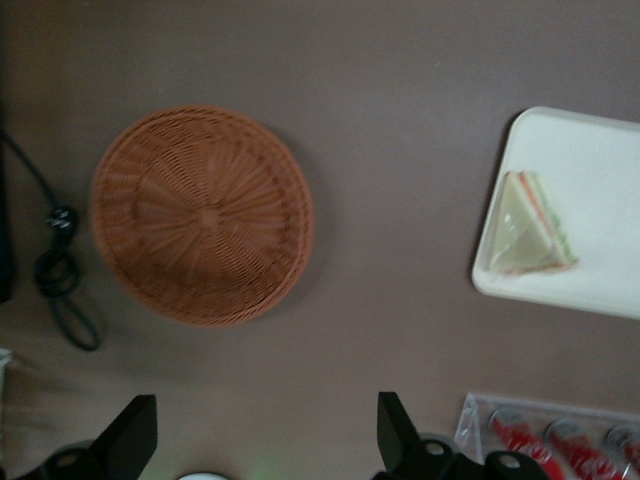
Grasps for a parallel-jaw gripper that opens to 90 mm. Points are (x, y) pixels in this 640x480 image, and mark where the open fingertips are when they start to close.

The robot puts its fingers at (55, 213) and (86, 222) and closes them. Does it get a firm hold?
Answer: No

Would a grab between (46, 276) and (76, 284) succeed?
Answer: No

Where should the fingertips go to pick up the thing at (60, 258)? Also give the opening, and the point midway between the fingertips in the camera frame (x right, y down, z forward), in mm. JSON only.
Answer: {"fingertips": [[41, 247], [78, 253]], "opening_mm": 54, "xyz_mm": [-383, 8, 562]}

